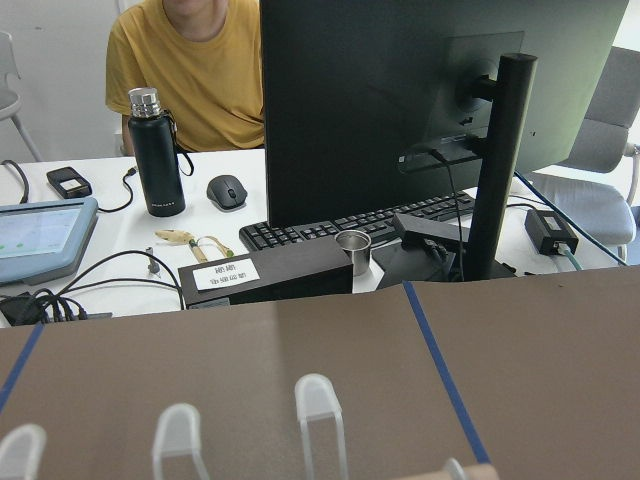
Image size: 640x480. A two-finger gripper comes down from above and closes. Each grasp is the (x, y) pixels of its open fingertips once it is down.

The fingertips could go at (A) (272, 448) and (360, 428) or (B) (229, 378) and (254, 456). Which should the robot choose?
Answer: A

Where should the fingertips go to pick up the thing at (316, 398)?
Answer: [[275, 440], [356, 425]]

